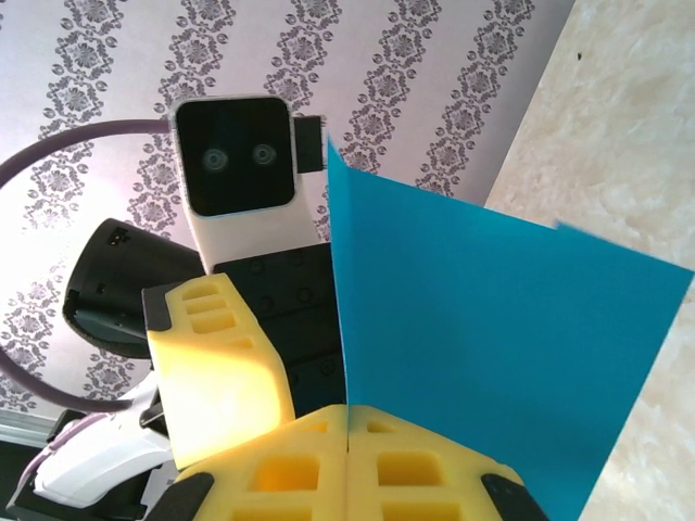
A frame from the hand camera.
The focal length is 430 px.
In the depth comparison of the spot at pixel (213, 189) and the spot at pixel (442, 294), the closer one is the spot at pixel (442, 294).
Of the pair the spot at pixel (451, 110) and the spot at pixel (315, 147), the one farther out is the spot at pixel (451, 110).
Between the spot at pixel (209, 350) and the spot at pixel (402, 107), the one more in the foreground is the spot at pixel (209, 350).
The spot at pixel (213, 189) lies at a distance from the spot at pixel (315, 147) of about 1.6 inches.
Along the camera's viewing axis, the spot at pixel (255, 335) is 4.0 inches out.
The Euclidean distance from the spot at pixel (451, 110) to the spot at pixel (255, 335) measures 24.9 inches.
